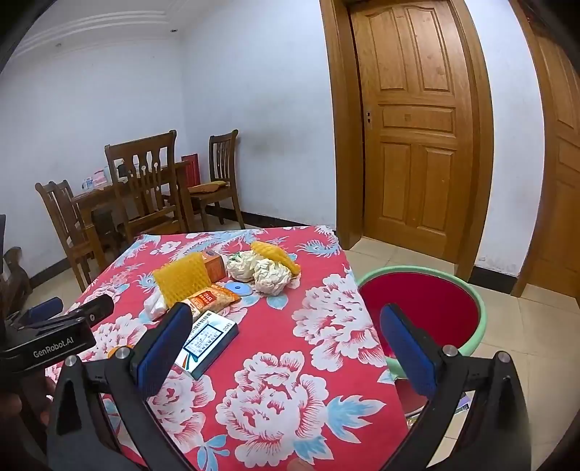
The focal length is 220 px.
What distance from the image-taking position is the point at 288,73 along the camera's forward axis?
1298mm

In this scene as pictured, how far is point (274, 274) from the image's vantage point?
0.31 meters

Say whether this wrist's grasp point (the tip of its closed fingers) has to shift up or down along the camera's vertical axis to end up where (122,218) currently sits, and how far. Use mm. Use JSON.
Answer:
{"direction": "up", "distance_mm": 152}

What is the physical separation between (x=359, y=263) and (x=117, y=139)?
2.70m

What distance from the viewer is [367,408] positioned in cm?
15.8

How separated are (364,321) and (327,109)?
1375 millimetres

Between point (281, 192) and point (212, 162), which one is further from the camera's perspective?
point (212, 162)

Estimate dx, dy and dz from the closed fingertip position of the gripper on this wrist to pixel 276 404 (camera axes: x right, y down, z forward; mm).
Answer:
(-13, 123, 45)

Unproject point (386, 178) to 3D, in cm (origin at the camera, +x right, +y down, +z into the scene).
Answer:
(70.2, -43.8, 143.4)

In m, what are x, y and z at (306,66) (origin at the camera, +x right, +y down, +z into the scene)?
(0.124, -1.196, 1.191)

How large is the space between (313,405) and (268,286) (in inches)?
6.98

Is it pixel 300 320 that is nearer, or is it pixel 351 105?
pixel 300 320

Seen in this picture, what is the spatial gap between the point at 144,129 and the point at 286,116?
5.876 feet

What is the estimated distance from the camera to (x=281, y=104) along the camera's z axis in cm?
144.9

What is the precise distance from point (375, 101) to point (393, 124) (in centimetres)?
21.1

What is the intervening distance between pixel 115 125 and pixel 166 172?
1605 mm

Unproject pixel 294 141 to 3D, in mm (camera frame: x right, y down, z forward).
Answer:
(44, -721, 1516)

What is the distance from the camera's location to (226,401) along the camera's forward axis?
17.5cm

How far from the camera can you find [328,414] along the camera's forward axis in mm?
158

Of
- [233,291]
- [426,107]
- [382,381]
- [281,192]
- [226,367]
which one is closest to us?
[382,381]

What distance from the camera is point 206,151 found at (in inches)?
87.86

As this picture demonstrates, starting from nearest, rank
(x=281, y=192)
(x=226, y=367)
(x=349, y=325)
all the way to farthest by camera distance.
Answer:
(x=226, y=367)
(x=349, y=325)
(x=281, y=192)

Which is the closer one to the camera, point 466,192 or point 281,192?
point 466,192

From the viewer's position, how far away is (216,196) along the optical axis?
176.3 cm

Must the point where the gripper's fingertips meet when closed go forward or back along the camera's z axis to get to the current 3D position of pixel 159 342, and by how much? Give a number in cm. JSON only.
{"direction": "back", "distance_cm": 5.9}

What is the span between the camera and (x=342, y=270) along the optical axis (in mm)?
380

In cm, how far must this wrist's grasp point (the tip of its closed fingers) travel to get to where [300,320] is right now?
16.8
